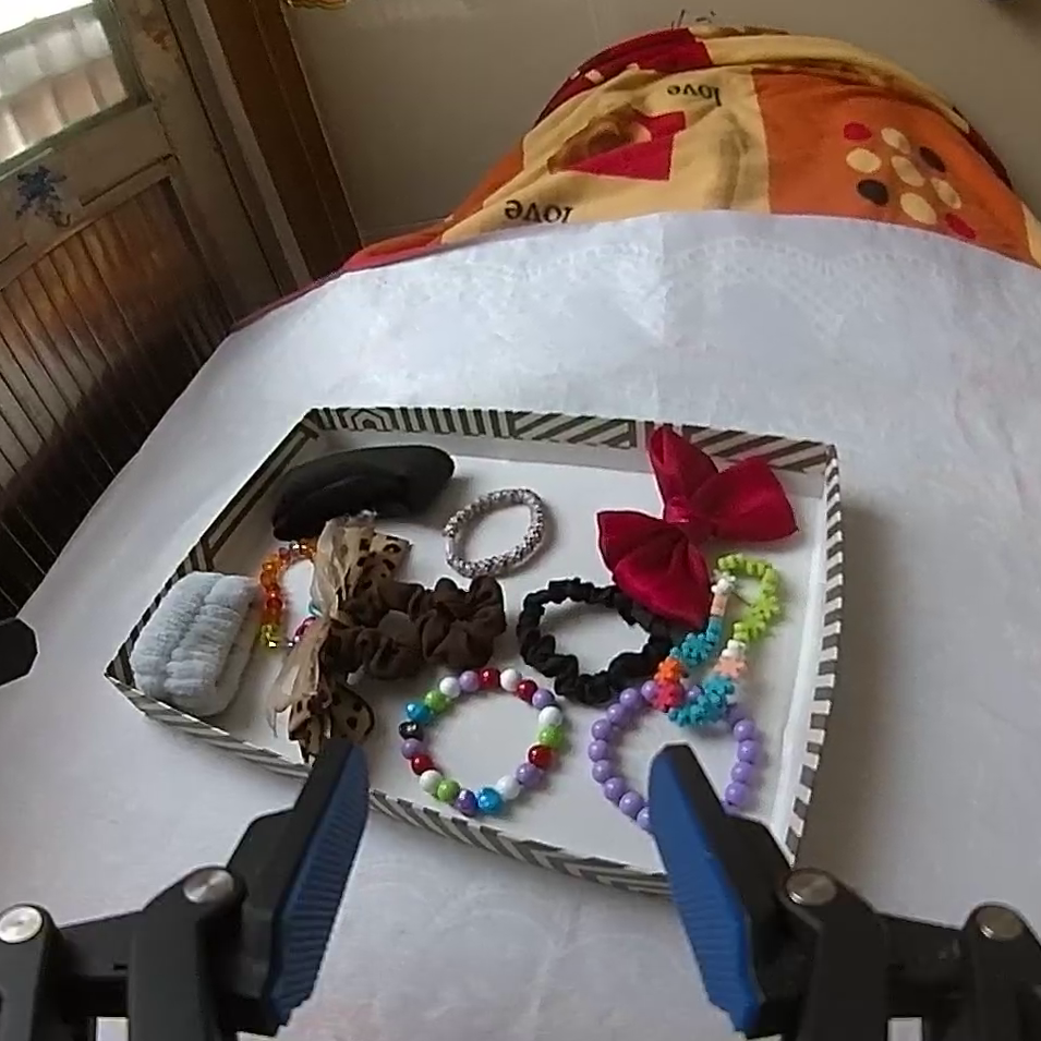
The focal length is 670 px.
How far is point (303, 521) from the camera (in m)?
0.38
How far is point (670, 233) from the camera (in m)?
0.41
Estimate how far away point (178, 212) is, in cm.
59.9
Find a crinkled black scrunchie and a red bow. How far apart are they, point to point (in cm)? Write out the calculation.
Crinkled black scrunchie: at (631, 669), depth ≈ 27.7 cm
Red bow: at (655, 561), depth ≈ 29.9 cm
Difference in the image plane ≈ 4.8 cm
Depth difference = 29.9 - 27.7 = 2.2 cm
Straight-line distance = √(difference in the image plane² + depth difference²) = √(4.8² + 2.2²) = 5.3 cm
